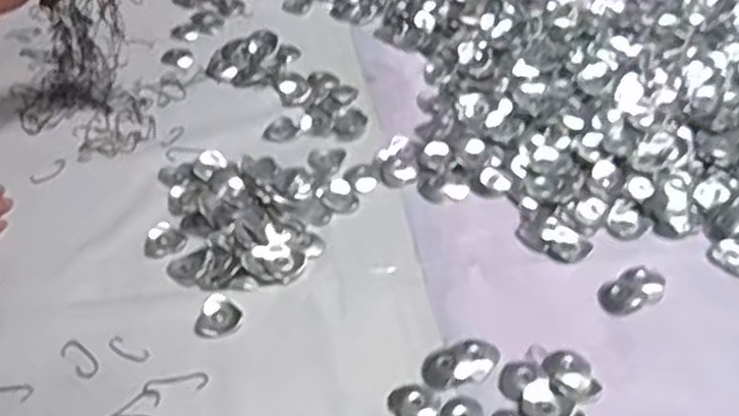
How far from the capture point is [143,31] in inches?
38.66

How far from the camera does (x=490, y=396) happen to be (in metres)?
0.59

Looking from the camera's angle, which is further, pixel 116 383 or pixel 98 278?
pixel 98 278

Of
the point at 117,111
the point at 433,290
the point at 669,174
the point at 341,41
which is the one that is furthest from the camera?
the point at 341,41

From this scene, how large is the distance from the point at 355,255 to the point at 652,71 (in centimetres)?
39.0

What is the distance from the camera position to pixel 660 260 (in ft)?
2.32

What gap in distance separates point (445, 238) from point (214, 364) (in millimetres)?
232

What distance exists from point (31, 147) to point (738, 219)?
26.65 inches

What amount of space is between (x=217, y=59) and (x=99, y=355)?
16.90 inches

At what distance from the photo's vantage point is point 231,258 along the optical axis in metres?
0.68

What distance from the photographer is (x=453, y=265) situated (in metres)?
0.69

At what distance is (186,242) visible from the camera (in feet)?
2.32

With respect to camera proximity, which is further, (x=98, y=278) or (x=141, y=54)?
(x=141, y=54)

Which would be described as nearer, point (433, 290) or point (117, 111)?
point (433, 290)

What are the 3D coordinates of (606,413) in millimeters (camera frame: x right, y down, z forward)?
(167, 146, 589)

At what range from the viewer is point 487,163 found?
2.584 feet

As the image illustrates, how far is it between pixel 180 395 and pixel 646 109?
51.8cm

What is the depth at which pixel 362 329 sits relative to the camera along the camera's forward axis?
0.64 metres

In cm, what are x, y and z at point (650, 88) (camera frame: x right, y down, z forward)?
(28.0, -11.9, 82.9)

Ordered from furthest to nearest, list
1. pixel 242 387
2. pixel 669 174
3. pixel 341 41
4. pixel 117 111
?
pixel 341 41, pixel 117 111, pixel 669 174, pixel 242 387

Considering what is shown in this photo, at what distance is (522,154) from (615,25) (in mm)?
261

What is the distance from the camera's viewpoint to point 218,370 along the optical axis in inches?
23.86

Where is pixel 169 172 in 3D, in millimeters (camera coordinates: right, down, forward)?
(-194, -35, 783)
